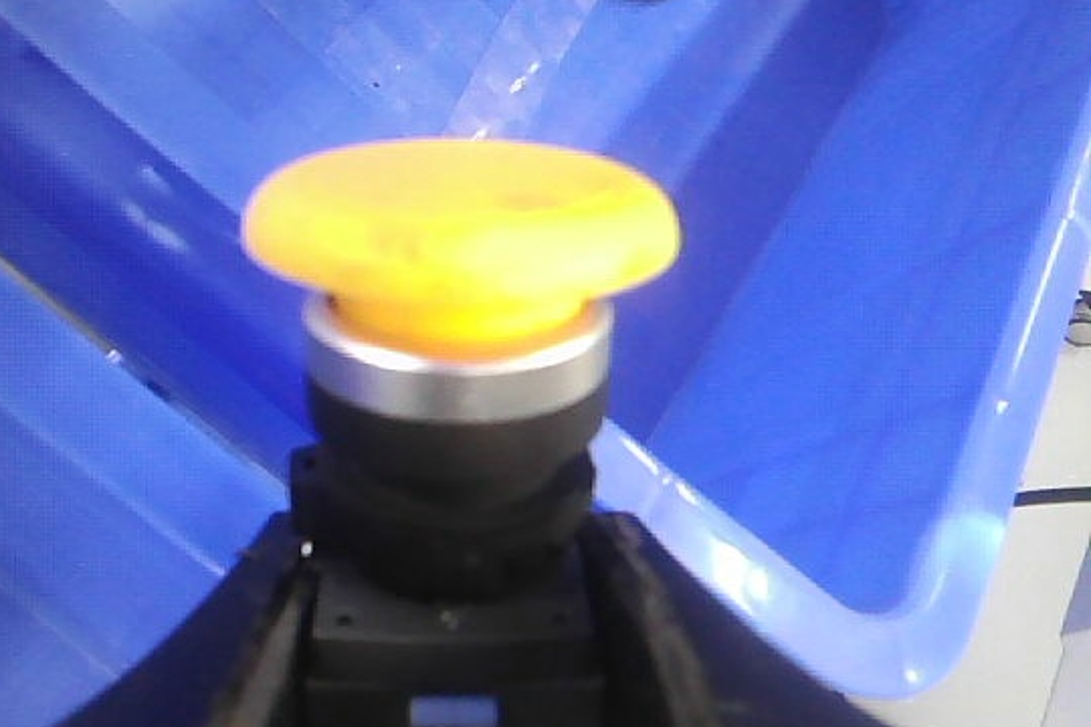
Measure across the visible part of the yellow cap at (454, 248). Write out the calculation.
Real span ≈ 4.2 cm
Edge pixels: (247, 248), (677, 248)
Apparent span = 677 − 247 = 430 px
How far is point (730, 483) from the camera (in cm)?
28.6
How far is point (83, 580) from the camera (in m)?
0.24
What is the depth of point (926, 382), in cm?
24.0
